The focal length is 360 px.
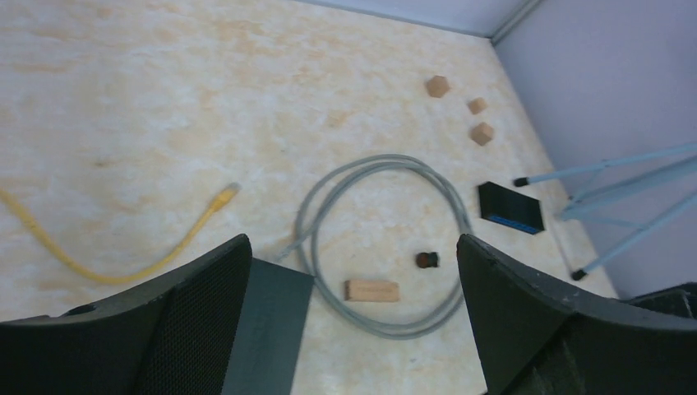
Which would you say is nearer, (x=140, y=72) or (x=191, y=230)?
(x=191, y=230)

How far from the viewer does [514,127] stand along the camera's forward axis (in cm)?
81.6

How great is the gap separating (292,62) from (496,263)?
1.790 ft

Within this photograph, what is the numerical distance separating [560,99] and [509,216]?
41.5 centimetres

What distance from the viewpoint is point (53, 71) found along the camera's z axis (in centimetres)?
40.3

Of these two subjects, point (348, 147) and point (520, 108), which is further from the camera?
point (520, 108)

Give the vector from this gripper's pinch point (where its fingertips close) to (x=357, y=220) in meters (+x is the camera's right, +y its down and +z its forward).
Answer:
(0.005, 0.013, 0.367)

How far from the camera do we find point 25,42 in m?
0.401

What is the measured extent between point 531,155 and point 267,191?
2.037 feet

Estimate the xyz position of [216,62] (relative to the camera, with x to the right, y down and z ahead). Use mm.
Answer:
(-198, -194, 509)

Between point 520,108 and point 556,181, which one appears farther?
point 520,108

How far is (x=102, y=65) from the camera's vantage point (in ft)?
1.414

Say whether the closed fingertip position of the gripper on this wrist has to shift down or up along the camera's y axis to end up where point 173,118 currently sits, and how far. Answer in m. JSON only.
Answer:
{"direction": "up", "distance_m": 0.119}

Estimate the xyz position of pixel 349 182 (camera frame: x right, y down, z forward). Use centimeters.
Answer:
(-0.7, -2.3, 53.4)

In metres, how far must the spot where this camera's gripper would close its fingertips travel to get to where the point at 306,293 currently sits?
0.287

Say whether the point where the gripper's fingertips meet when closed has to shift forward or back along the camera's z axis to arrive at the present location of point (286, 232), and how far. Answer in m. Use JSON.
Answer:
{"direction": "forward", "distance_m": 0.308}

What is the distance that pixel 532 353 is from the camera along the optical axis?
0.088 m

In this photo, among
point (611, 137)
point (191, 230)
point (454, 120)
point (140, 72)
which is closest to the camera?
point (191, 230)

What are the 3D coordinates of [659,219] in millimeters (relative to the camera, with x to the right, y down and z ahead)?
(514, 36, 591)

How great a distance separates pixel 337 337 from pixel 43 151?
38.2cm

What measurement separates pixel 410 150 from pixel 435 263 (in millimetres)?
205

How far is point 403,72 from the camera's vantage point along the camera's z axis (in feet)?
2.308

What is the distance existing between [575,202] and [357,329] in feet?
1.912

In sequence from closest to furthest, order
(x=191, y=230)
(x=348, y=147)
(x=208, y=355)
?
(x=208, y=355), (x=191, y=230), (x=348, y=147)

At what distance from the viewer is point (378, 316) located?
0.472 meters

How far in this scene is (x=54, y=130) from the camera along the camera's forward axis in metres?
0.380

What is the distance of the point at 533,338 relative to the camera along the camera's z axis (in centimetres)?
8.7
